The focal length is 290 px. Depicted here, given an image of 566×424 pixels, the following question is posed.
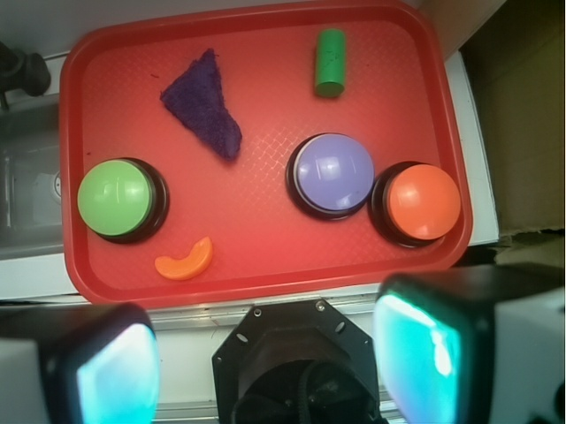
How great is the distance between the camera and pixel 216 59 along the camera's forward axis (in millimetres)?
308

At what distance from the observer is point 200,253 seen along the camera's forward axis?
0.276 m

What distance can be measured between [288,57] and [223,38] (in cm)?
7.5

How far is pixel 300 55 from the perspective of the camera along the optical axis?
30.9 centimetres

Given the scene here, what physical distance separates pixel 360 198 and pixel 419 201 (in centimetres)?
5.2

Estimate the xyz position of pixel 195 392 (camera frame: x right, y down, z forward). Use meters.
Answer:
(-0.072, 0.175, 0.280)

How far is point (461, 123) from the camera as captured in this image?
30.7 centimetres

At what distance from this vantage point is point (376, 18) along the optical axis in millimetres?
309

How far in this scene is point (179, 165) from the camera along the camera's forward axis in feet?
0.969

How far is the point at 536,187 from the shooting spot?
0.852 feet

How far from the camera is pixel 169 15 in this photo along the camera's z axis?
30.3cm

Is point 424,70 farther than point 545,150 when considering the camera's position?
Yes

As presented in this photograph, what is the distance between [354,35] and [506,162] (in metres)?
0.214

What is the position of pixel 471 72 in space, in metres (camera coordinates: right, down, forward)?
(0.235, -0.166, 0.316)

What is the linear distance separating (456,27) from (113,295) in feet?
1.381

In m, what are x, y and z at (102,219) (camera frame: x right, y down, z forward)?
(-0.149, 0.003, 0.256)

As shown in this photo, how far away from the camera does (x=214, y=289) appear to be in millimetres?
276

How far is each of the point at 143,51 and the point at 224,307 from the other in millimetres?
287

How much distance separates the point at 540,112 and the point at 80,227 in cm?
45.6
